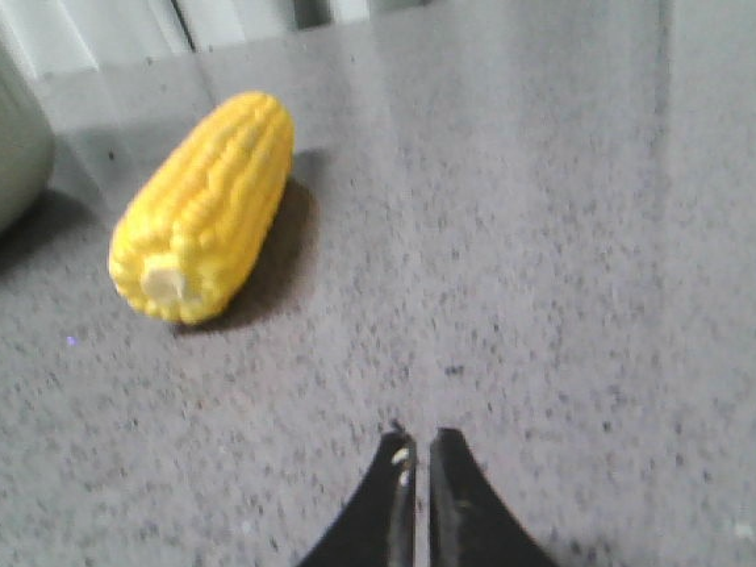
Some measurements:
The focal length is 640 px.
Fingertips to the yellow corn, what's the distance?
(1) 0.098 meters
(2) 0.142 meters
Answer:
2
